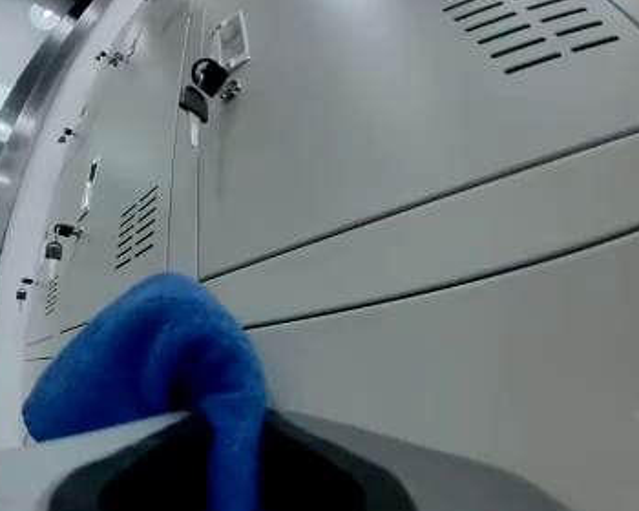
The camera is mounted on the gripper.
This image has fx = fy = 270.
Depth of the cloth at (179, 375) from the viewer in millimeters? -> 84
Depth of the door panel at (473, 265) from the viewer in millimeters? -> 92
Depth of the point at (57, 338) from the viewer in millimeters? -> 244
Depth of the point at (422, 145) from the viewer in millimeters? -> 111
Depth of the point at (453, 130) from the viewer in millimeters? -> 107
